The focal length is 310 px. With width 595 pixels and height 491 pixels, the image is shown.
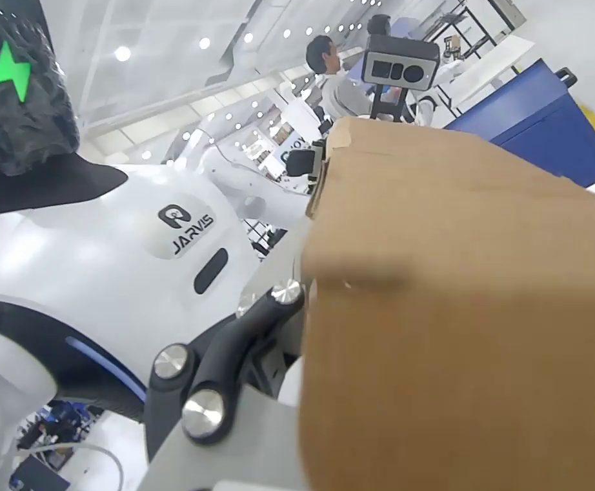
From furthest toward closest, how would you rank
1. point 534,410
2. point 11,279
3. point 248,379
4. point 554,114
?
point 554,114, point 11,279, point 248,379, point 534,410

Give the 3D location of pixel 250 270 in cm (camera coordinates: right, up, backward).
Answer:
(-6.3, -3.4, -45.7)

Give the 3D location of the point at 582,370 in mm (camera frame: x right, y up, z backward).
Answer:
(47, -21, -49)

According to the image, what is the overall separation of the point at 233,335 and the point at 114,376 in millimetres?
308

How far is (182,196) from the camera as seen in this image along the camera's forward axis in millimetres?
387

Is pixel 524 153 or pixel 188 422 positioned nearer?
pixel 188 422

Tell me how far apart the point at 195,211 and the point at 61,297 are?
158mm

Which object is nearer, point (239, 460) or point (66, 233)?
point (239, 460)

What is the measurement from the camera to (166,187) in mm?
383

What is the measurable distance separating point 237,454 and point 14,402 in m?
0.349

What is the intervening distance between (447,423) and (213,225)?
1.190 feet

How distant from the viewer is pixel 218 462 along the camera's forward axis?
0.059 m

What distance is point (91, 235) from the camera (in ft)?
1.049

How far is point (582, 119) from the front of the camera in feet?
2.489

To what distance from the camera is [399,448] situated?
5.2 centimetres

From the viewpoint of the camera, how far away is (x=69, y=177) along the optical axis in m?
0.360

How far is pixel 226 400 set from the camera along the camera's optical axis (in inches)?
2.58

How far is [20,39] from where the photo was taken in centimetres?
29.0

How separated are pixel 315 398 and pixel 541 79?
51.20 inches

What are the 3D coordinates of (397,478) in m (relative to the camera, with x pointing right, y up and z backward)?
(0.016, -0.037, -0.051)

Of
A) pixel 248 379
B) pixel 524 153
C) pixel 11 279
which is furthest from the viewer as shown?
pixel 524 153

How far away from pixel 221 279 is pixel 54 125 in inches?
10.62
